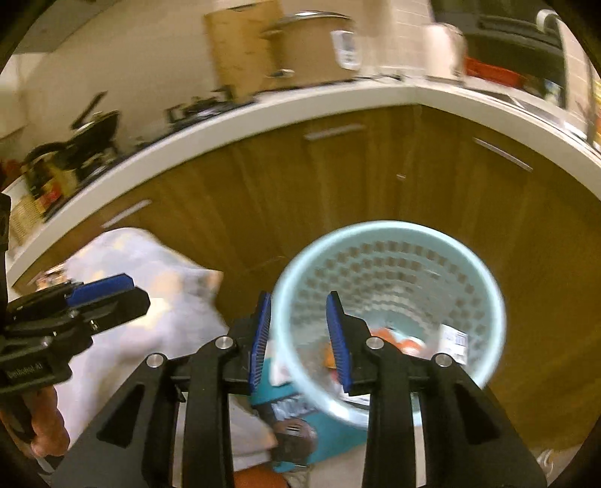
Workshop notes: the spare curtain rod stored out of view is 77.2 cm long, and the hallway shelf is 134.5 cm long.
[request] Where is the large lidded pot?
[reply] On the countertop
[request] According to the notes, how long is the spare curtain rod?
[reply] The spare curtain rod is 77.2 cm long.
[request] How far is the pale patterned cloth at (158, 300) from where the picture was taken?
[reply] 22.7 cm
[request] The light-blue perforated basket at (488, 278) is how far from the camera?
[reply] 20.9 cm
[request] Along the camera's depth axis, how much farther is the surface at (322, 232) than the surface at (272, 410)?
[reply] 26.6 cm
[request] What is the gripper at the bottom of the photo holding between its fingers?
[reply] It isn't holding anything; its fingers are open.
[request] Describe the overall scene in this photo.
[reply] A wide-angle view shows a kitchen with wooden cabinets under a pale countertop that holds a large pot, a stove and other kitchen items. In front of the cabinets is a light-blue perforated basket with a few objects inside, and a pale patterned cloth is to its left. Black gripper fingers with blue pads reach in from the bottom, and part of another gripper and a hand show at the left edge.
